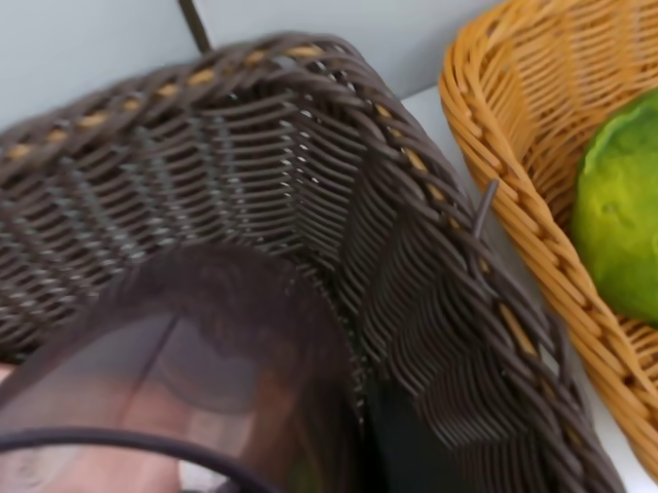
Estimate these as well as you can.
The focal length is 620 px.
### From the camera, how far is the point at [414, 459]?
It's roughly 90 mm from the lens.

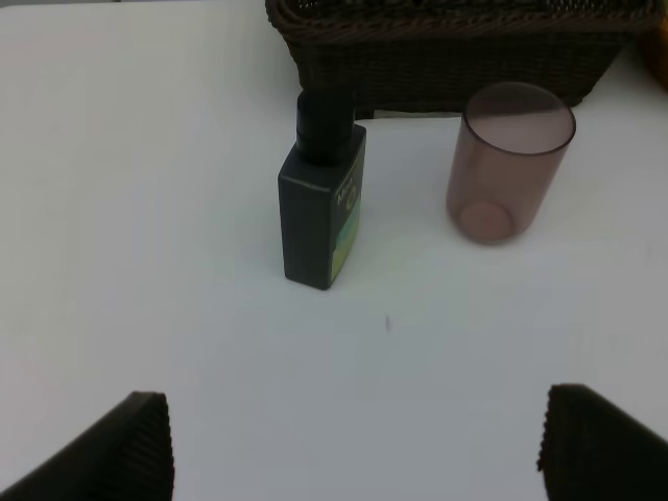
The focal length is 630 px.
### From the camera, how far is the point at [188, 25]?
It's roughly 609 mm from the lens.

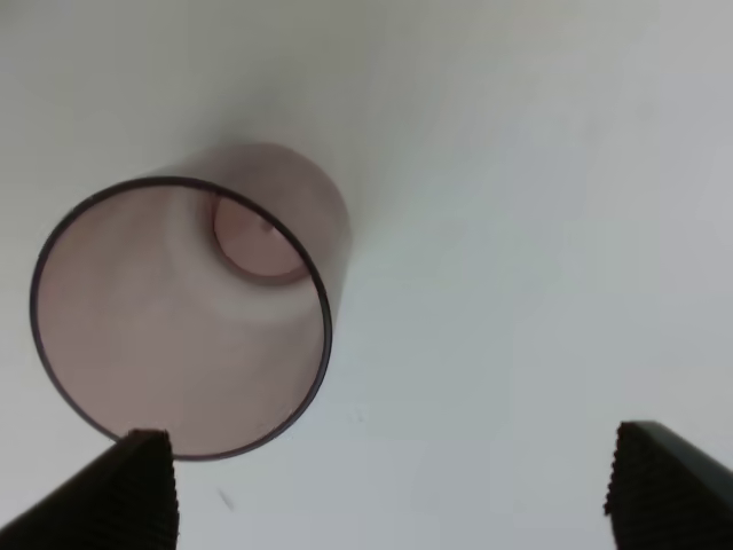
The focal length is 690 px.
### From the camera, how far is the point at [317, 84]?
It's roughly 250 mm from the lens.

